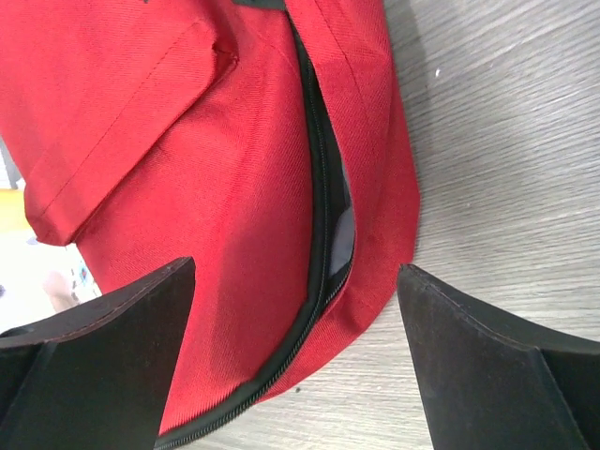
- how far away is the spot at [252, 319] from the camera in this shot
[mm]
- Roughly 166mm.
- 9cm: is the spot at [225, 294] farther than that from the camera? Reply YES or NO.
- YES
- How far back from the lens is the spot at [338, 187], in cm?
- Depth: 18.8cm.
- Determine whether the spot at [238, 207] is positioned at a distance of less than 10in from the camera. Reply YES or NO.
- YES
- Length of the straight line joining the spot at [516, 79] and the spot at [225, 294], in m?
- Roughly 0.174m in a straight line.
